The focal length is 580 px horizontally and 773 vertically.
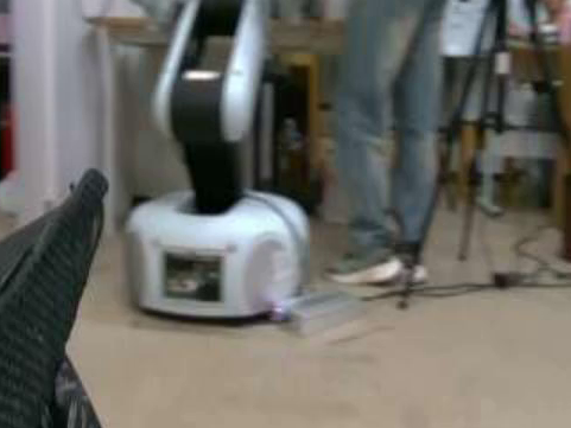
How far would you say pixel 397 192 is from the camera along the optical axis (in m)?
1.928

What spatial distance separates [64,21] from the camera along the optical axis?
2048 millimetres

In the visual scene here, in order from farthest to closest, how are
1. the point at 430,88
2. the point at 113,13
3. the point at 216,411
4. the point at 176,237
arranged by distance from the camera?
the point at 113,13, the point at 430,88, the point at 176,237, the point at 216,411

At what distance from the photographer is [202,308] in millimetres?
1534

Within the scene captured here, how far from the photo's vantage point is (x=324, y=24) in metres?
2.058

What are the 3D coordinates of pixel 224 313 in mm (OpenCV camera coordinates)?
(-157, 197, 1528)

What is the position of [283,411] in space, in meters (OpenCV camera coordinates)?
(-0.003, 0.300, 1.165)

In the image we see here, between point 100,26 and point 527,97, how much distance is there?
2139mm

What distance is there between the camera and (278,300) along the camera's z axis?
157.8 centimetres

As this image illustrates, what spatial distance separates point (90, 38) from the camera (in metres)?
2.236

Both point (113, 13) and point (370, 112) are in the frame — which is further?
point (113, 13)

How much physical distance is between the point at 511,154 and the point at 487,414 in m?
2.158

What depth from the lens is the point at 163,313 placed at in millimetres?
1637

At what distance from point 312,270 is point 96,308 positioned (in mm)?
735

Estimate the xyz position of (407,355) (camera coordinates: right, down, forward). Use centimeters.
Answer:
(30.5, 26.4, 142.3)

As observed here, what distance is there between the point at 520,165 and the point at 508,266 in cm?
126.7

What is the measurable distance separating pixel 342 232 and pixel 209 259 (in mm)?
1195

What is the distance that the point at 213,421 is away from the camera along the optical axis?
44.26 inches

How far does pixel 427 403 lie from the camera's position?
3.942 feet

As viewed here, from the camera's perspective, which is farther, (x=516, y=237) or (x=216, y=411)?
(x=516, y=237)

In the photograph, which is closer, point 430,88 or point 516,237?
point 430,88

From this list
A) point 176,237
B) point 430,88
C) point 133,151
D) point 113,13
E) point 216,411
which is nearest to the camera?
point 216,411

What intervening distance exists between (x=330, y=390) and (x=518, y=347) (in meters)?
0.547
